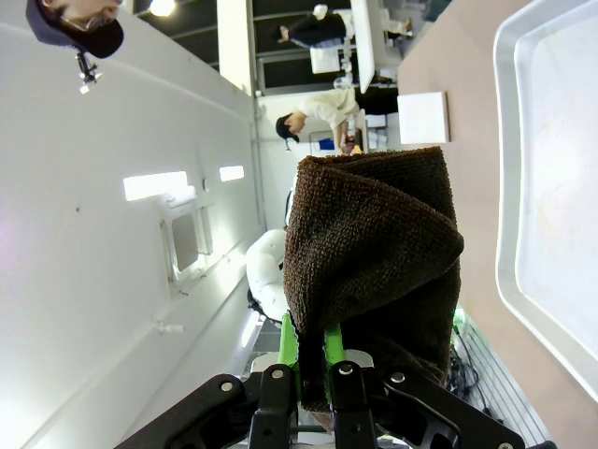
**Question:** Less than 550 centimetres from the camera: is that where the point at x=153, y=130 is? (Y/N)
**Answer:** Y.

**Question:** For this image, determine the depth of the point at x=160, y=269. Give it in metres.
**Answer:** 2.82 metres.

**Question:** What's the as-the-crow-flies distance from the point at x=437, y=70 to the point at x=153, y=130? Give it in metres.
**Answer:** 2.74 metres.

